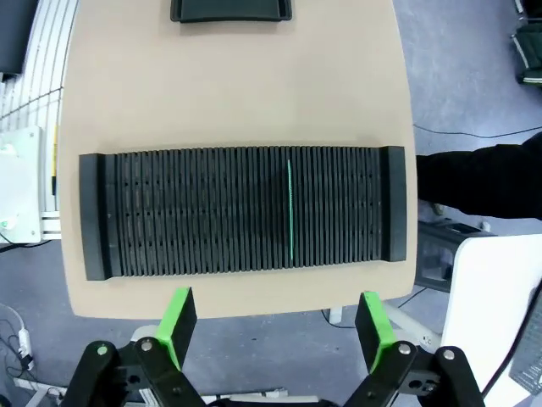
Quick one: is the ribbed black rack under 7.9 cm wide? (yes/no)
No.
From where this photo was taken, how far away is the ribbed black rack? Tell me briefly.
Depth: 41.6 cm.
